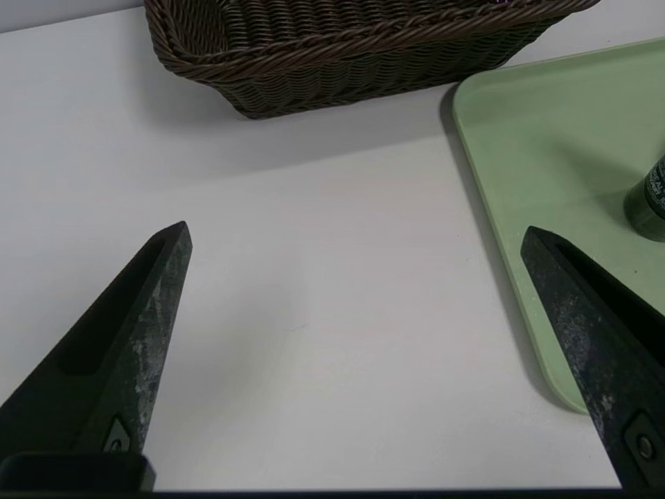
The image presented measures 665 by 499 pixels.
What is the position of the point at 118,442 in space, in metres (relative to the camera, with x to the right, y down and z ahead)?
(-0.037, 0.033, 0.074)

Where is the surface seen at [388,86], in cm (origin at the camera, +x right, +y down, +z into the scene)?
(4.5, -13.1, 36.3)

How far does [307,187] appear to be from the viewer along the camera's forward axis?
13.77 inches

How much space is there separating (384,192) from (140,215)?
0.192 m

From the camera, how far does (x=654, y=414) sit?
75mm

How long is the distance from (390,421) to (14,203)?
341 mm

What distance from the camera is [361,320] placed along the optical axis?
30.9cm

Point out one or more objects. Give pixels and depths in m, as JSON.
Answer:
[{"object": "green tray", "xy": [537, 132], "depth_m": 0.355}]

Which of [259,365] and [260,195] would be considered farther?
[260,195]

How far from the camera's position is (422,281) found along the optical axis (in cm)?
31.8

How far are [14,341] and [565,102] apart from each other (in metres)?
0.461

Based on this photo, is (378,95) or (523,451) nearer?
(523,451)

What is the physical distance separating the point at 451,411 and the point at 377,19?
0.330m

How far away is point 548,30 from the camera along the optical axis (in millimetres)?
395

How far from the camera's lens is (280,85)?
31.9 centimetres

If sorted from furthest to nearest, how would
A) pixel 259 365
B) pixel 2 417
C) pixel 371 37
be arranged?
pixel 259 365, pixel 371 37, pixel 2 417

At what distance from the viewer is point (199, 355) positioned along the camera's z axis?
1.002 ft

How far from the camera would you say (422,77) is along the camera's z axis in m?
0.359
